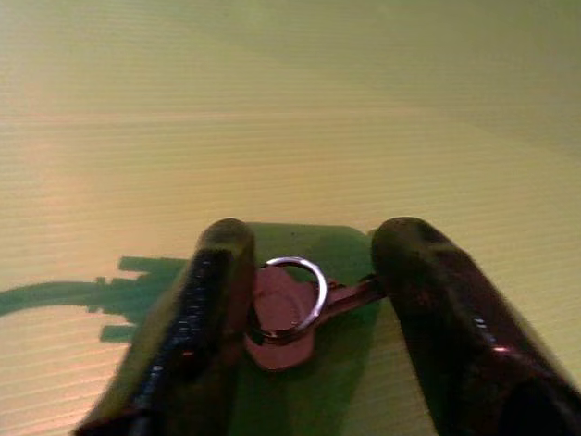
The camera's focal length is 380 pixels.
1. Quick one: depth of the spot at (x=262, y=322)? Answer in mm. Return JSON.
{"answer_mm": 98}
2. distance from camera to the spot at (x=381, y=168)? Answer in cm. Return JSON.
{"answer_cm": 14.9}
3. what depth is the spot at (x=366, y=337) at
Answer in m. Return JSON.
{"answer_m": 0.109}
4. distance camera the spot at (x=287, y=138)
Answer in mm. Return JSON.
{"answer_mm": 149}
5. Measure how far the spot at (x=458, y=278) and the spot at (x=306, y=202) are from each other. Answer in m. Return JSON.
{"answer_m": 0.072}
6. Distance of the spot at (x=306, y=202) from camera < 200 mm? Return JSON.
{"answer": true}
